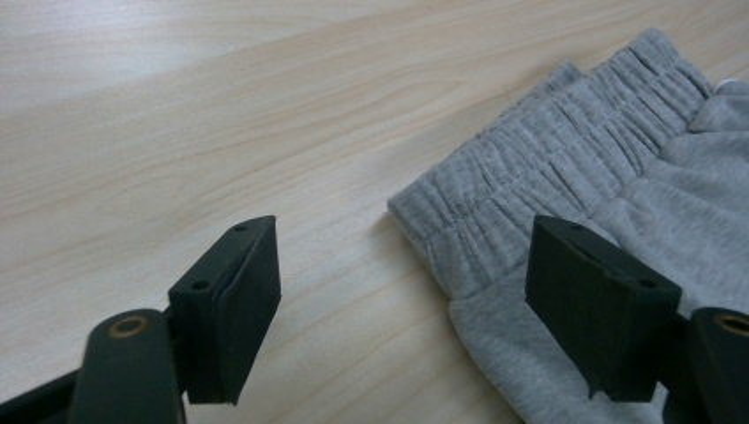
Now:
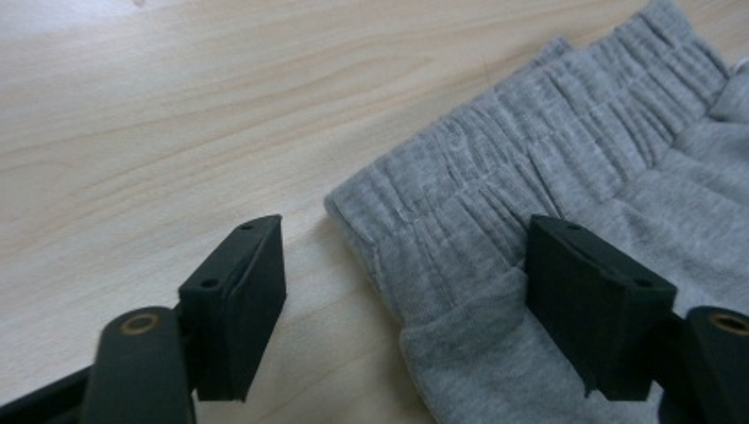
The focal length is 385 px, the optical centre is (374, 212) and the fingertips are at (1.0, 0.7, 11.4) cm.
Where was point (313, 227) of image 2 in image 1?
[374, 223]
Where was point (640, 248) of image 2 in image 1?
[640, 238]
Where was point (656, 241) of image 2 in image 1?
[649, 233]
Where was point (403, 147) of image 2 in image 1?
[447, 162]
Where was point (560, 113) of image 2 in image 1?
[568, 133]
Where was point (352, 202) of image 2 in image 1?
[409, 206]
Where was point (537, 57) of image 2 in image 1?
[550, 80]
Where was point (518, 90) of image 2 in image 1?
[535, 115]
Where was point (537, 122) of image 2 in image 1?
[552, 139]
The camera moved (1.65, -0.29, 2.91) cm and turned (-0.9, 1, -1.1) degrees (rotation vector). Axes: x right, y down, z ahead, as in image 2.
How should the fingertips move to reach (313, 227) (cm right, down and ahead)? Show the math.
Match in image 1: (374, 223)
Lens distortion: small
Corrected for the turn = (374, 223) rotated by (0.9, -1, 1.1) degrees = (367, 217)
Parallax in x = 367 - 313 = 54 px
Pixels from centre = 367 - 374 = -7 px
Depth = (focal length · move right - pixels from centre · move ahead) / parallax = (385 · 1.65 - (-7) · 2.91) / 54 = (635.25 - (-20.37)) / 54 = 655.62 / 54 = 12.1 cm
Right of the camera = (x - centre x) · depth / focal length = (313 - 374) · 12.1 / 385 = -1.9 cm
Down from the camera = (y - centre y) · depth / focal length = (227 - 212) · 12.1 / 385 = 0.5 cm
From the fingertips = (right, down, depth) - fingertips = (-1.9, 0.5, 12.1) - (1.0, 0.7, 11.4) = (-2.9, -0.2, 0.7) cm
Between the fingers? maybe
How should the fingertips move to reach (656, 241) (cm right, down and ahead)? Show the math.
Match in image 1: (649, 233)
Lens distortion: small, but there's too little parallax to triangulate reliably
Depth ≈ 12.6 cm
Right of the camera = (x - centre x) · depth / focal length = (656 - 374) · 12.6 / 385 = 9.2 cm
Down from the camera = (y - centre y) · depth / focal length = (241 - 212) · 12.6 / 385 = 0.9 cm
From the fingertips = (right, down, depth) - fingertips = (9.2, 0.9, 12.6) - (1.0, 0.7, 11.4) = (8.2, 0.2, 1.2) cm
Between the fingers? no
